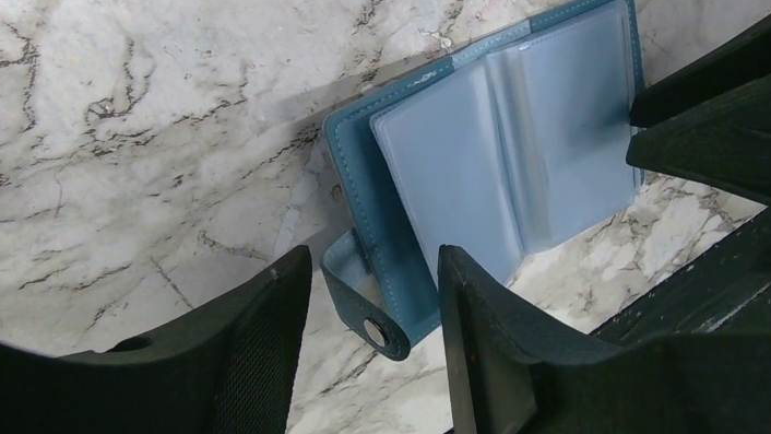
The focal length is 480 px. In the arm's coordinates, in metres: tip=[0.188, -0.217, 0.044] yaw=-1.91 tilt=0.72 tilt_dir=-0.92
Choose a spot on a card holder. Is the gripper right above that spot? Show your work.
Card holder: at (478, 151)
Spot straight below the gripper: (356, 238)
Gap right in the image ≈ 0.053 m
Gap up in the image ≈ 0.024 m
Image right, in the arm's axes = (cos(yaw), sin(yaw)) = (cos(-1.91), sin(-1.91)) = (-0.333, -0.943)
Image up, in the arm's axes = (-sin(yaw), cos(yaw)) = (0.943, -0.333)
Move = gap right × image right + gap up × image up = 0.053 × (-0.333, -0.943) + 0.024 × (0.943, -0.333) = (0.005, -0.058) m
New position = tip + move = (0.188, -0.217) + (0.005, -0.058) = (0.193, -0.275) m
Distance to move = √(0.005² + (-0.058)²) = 0.058 m
Lined up (within 0.02 m)? 0.058 ≥ 0.02, so no
